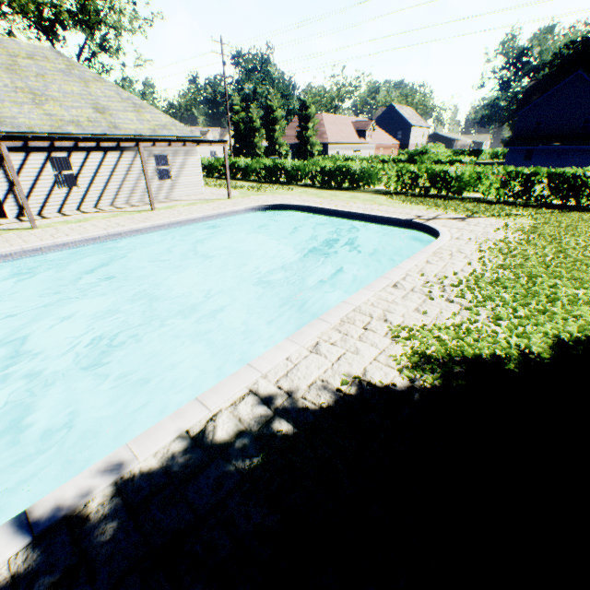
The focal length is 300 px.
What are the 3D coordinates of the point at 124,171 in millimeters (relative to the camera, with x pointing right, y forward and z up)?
(-9324, 16172, 6747)

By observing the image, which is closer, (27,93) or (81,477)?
(81,477)

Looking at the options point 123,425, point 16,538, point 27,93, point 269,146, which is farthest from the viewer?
point 269,146

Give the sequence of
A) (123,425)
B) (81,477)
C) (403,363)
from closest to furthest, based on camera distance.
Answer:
(81,477), (403,363), (123,425)

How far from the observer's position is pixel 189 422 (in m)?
3.31

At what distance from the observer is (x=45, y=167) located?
1367 centimetres

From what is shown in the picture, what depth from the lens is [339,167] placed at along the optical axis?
2202 cm

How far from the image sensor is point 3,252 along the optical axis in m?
9.02

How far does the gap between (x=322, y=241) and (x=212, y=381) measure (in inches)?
416

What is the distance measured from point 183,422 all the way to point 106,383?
17.3 ft

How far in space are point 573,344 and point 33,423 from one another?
396 inches

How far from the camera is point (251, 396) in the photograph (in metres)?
3.71

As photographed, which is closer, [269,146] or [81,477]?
[81,477]

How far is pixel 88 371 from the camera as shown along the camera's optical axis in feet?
25.2

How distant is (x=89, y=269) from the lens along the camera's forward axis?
10961mm

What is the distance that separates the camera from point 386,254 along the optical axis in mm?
13836

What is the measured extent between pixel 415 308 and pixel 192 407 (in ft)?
14.2

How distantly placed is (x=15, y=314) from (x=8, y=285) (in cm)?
102

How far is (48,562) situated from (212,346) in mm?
6703

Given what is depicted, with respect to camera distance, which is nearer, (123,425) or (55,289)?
(123,425)

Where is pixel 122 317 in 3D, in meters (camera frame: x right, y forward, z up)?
(-6.03, 10.29, -0.79)

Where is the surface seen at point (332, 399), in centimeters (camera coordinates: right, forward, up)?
(46, 366, -130)

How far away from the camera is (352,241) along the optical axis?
14781 mm
